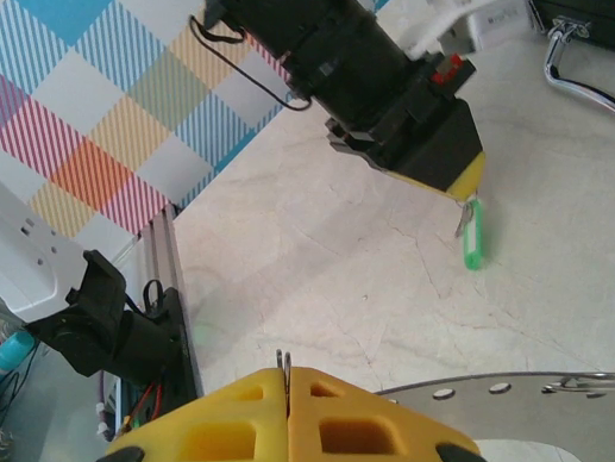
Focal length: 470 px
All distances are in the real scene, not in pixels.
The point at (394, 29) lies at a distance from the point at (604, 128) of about 33.4 centimetres.
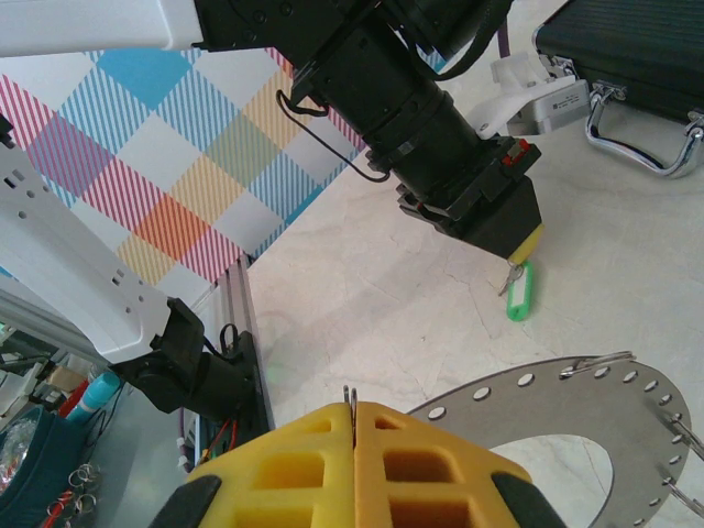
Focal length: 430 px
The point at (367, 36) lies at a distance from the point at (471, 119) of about 10.4 centimetres.
